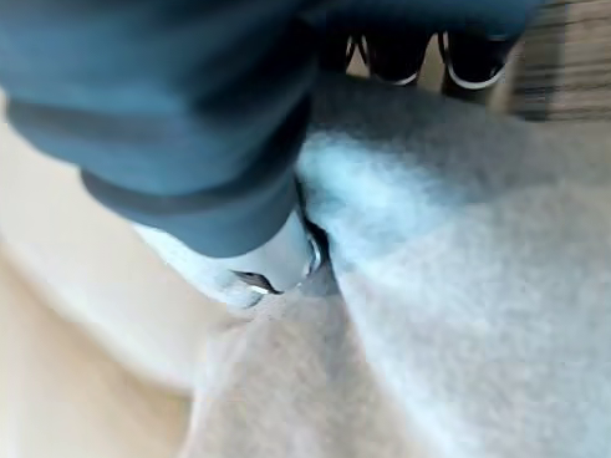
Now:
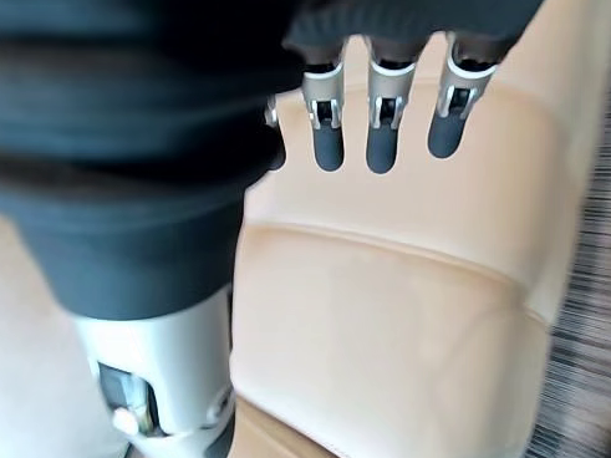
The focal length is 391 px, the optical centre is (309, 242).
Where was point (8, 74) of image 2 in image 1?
moved
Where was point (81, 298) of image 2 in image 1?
on the gripper
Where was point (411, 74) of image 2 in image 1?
moved
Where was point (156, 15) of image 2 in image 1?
on the gripper
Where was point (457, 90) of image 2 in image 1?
moved
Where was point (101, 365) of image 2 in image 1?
on the gripper
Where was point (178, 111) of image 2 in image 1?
on the gripper
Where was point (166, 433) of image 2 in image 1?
on the gripper
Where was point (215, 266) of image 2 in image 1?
on the gripper
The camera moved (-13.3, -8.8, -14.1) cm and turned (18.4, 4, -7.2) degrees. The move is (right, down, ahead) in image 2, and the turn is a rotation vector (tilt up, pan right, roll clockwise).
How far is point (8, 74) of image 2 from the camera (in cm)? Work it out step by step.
Match in image 1: it moved, so can't triangulate
Depth ≈ 4.3 cm
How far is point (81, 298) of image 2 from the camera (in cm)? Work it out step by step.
Match in image 1: it moves with the camera, so can't triangulate
Depth ≈ 5.5 cm
